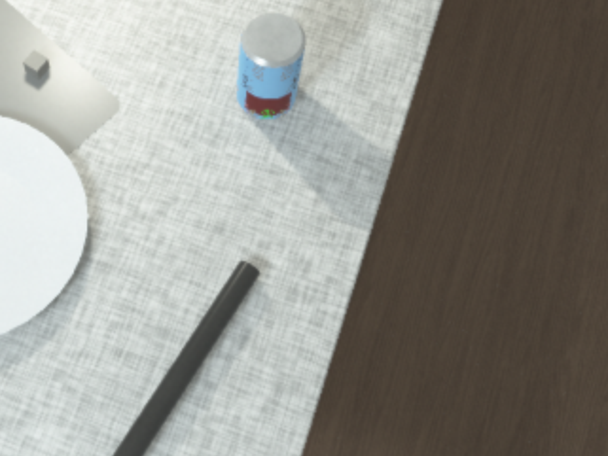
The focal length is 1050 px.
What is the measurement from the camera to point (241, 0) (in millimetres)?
1201

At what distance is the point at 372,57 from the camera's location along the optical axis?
1.188 metres

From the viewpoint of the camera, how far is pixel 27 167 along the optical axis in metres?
1.087

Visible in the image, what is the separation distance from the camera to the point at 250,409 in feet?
3.374

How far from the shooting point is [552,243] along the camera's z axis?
216.1 centimetres

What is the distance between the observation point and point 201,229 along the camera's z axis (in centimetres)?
109.1

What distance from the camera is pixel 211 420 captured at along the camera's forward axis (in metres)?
1.020
